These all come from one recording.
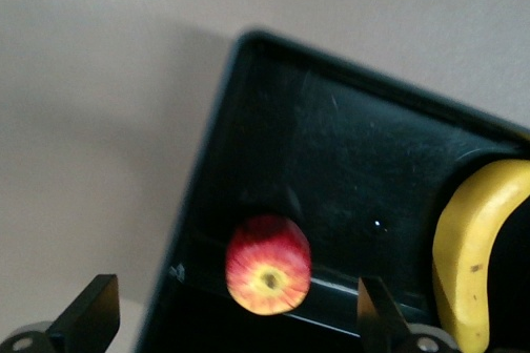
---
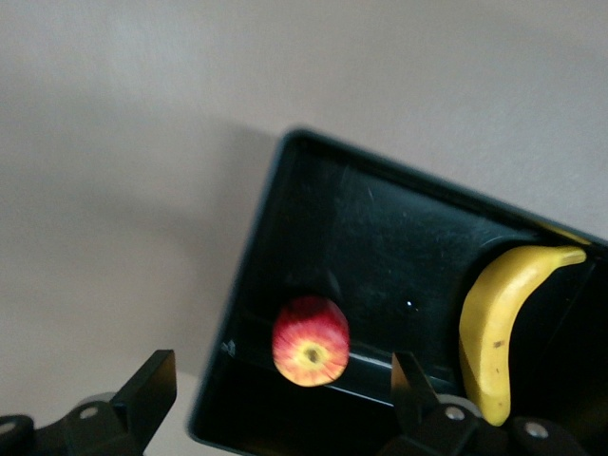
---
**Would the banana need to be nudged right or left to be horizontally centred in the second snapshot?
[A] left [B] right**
[A]

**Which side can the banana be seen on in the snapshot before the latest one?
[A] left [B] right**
[B]

